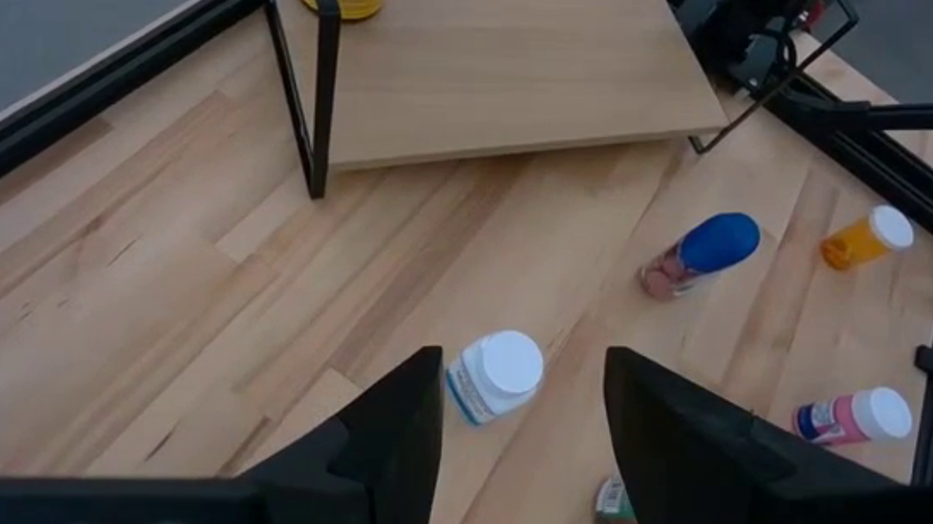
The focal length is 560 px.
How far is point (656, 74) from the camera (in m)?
0.538
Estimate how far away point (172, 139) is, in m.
0.412
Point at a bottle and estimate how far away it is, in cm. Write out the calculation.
Pixel: (495, 374)
Edges: (478, 339), (513, 408)
Apparent span = √((513 − 478)² + (408 − 339)²) = 77 px
Actual span ≈ 4.7 cm
Depth = focal length × actual span / apparent span = 560 × 4.7 / 77 = 34.2 cm
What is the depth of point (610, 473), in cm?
41.5
